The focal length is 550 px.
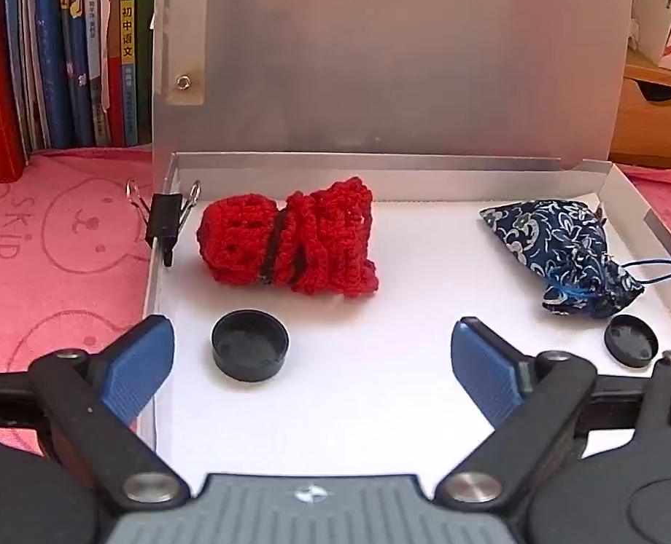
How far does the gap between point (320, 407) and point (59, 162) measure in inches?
9.02

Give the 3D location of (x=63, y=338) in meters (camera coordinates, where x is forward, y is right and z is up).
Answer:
(0.230, -0.125, -0.034)

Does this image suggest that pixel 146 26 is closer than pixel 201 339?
No

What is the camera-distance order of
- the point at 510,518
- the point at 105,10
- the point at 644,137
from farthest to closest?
1. the point at 644,137
2. the point at 105,10
3. the point at 510,518

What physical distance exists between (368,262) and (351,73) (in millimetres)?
118

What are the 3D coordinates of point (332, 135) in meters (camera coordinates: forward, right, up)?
(0.322, -0.002, 0.083)

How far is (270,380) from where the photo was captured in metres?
0.233

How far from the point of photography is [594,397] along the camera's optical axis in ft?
0.306

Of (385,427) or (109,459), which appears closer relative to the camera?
(109,459)

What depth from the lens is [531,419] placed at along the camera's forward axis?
0.267 feet

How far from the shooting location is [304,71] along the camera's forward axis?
0.299 meters

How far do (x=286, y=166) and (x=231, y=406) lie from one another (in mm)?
145

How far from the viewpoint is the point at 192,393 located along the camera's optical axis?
22.1cm

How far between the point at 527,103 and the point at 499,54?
0.128ft

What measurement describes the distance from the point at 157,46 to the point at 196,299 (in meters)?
0.141

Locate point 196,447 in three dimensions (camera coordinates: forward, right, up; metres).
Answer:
(0.204, -0.054, -0.071)

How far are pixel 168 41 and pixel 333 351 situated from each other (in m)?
0.189

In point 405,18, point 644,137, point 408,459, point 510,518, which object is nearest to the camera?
point 510,518

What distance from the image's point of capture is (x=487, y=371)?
119 mm

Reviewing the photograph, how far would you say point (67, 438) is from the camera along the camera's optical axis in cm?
7.2

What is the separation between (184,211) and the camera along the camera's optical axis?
248 mm

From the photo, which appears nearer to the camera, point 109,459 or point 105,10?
point 109,459

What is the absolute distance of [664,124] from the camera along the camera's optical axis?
0.399m
